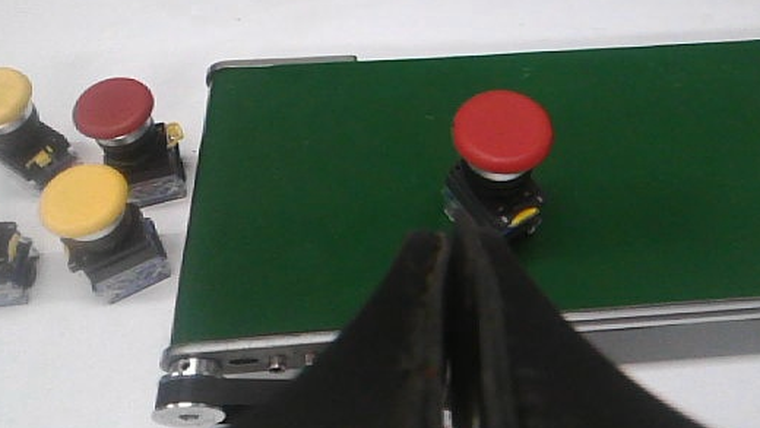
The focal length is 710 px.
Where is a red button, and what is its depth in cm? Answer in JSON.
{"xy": [502, 130], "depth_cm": 27.9}
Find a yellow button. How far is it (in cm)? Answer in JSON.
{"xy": [84, 202], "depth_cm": 32.2}
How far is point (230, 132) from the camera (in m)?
0.357
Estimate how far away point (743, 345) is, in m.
0.347
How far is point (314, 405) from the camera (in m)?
0.067
